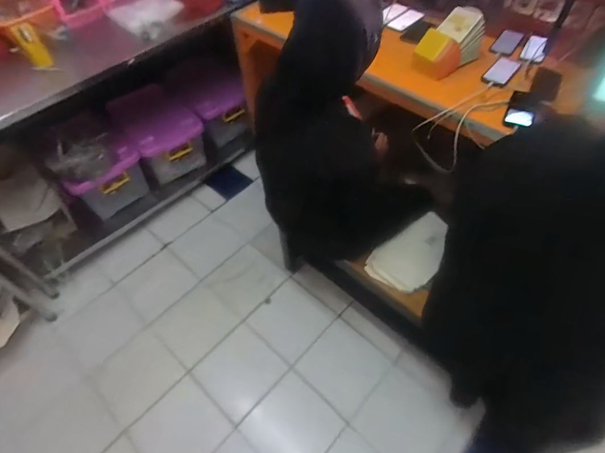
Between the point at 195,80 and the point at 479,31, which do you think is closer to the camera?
the point at 479,31

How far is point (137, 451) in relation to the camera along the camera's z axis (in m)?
1.419

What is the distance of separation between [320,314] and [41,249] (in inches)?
52.90

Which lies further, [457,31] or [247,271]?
[247,271]

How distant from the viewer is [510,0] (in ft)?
4.798

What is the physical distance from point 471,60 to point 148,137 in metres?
1.475

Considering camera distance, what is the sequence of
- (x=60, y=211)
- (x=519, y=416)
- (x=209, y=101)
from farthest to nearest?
(x=209, y=101)
(x=60, y=211)
(x=519, y=416)

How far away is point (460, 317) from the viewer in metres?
1.472

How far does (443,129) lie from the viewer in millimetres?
1209

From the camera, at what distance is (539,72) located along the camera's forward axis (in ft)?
4.323

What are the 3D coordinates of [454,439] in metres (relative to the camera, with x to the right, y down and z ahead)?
(0.557, 0.785, 1.372)

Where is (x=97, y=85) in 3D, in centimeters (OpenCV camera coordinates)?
(-86.6, -59.7, 157.7)

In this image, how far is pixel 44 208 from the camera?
174.8 centimetres

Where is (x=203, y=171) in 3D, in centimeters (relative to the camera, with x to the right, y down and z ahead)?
(-55.4, -30.8, 209.6)

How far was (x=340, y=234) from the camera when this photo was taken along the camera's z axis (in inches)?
53.87

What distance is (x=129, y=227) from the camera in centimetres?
190.5

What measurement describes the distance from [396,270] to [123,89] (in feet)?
4.669

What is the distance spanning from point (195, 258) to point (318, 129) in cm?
112.1

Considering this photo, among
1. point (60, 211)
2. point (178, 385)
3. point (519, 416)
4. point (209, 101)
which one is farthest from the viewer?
point (209, 101)

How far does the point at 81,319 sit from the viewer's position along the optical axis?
181.4 cm

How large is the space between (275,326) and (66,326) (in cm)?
102.1

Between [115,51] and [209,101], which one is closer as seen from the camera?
[115,51]

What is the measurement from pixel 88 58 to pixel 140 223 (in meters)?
0.796
